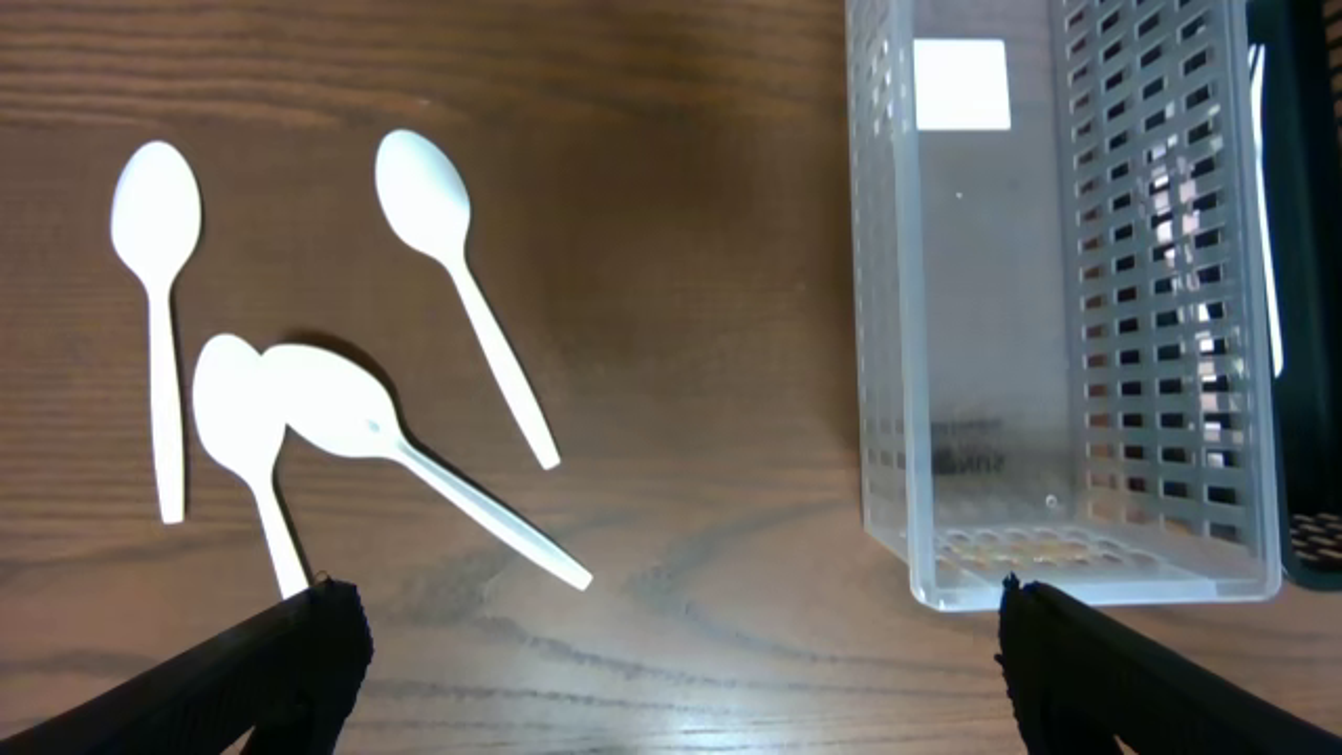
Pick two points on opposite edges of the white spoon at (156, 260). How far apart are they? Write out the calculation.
Real size ≈ 15.0 cm
Edge pixels: (156, 141), (156, 479)
Size in pixels = 479 − 141 = 338 px
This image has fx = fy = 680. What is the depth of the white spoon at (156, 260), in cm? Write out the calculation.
Distance from the camera = focal length × real size / size in pixels = 680 × 15.0 / 338 = 30.2 cm
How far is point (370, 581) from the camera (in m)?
0.30
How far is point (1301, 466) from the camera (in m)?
0.32
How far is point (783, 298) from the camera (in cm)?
31.6
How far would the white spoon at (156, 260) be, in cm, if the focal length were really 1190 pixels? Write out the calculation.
Distance from the camera = focal length × real size / size in pixels = 1190 × 15.0 / 338 = 52.8 cm
